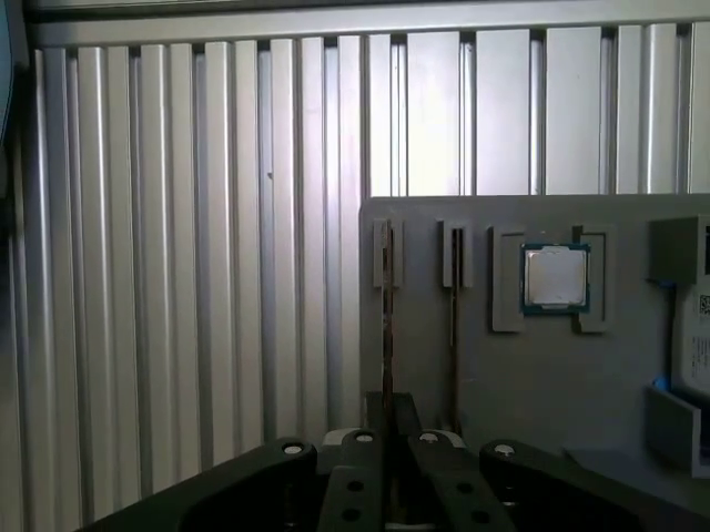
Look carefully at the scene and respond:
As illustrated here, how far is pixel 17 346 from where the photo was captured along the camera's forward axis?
27.5 centimetres

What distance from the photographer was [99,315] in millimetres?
270

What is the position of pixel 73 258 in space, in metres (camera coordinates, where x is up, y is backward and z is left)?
(0.007, -0.269, 0.175)

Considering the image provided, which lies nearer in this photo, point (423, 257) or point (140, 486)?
point (423, 257)

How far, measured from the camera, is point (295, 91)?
0.256m

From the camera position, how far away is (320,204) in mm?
257

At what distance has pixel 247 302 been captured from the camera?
0.262 meters

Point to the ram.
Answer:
(385, 334)

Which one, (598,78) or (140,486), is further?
(140,486)

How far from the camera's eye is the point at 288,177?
257mm

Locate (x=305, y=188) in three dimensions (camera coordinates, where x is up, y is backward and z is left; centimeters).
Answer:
(4.8, -25.7, 2.9)

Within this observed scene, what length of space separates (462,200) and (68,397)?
271 millimetres

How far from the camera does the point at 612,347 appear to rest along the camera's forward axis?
0.243 m

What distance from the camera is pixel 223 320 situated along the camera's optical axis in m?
0.264

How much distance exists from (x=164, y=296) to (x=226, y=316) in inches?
1.60

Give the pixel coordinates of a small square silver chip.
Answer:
(555, 278)

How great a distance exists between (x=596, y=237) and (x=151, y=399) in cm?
27.5

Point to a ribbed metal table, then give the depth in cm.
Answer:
[223, 278], 26.3 cm

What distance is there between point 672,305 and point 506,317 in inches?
3.67
